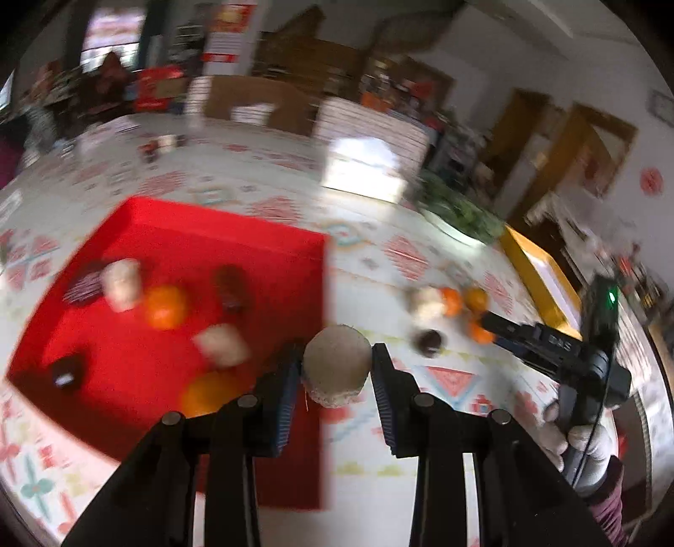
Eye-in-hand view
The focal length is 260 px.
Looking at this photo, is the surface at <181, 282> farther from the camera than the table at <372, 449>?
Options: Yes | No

Yes

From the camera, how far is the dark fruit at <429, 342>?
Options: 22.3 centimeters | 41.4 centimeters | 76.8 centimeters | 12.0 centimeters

22.3 centimeters

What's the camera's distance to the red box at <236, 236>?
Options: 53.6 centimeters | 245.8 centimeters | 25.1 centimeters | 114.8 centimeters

25.1 centimeters

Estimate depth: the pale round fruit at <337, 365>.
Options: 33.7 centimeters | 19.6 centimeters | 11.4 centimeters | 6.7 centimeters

11.4 centimeters

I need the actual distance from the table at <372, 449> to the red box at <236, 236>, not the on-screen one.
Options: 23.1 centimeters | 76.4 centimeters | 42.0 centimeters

23.1 centimeters

